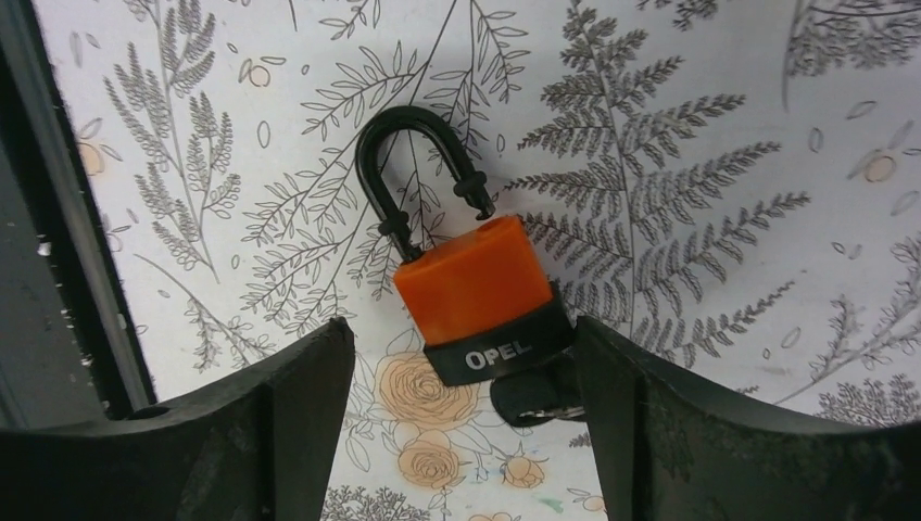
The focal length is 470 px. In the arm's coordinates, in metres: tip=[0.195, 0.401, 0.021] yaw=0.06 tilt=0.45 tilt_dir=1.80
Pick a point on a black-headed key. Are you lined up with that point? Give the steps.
Black-headed key: at (532, 396)
Where the gripper would land: (462, 323)
Gap right in the picture ≈ 0.024 m
Gap up in the picture ≈ -0.025 m
Picture right, in the arm's axes = (cos(yaw), sin(yaw)) = (cos(0.06), sin(0.06)) = (0.998, 0.060)
Picture up, in the arm's axes = (-sin(yaw), cos(yaw)) = (-0.060, 0.998)
Move = gap right × picture right + gap up × picture up = 0.024 × (0.998, 0.060) + (-0.025) × (-0.060, 0.998) = (0.025, -0.024) m
Target = tip + move = (0.195, 0.401) + (0.025, -0.024) = (0.220, 0.377) m
Length of the move = √(0.025² + (-0.024)²) = 0.035 m
Lined up (within 0.02 m)? 0.035 ≥ 0.02, so no
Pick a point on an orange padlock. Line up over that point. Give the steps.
Orange padlock: at (479, 287)
Where the gripper would land: (462, 323)
Gap right in the picture ≈ 0.006 m
Gap up in the picture ≈ 0.017 m
Picture right, in the arm's axes = (cos(yaw), sin(yaw)) = (cos(0.06), sin(0.06)) = (0.998, 0.060)
Picture up, in the arm's axes = (-sin(yaw), cos(yaw)) = (-0.060, 0.998)
Move = gap right × picture right + gap up × picture up = 0.006 × (0.998, 0.060) + 0.017 × (-0.060, 0.998) = (0.005, 0.017) m
Target = tip + move = (0.195, 0.401) + (0.005, 0.017) = (0.200, 0.418) m
Length of the move = √(0.005² + 0.017²) = 0.018 m
Already lined up (within 0.02 m)? 0.018 < 0.02, so yes
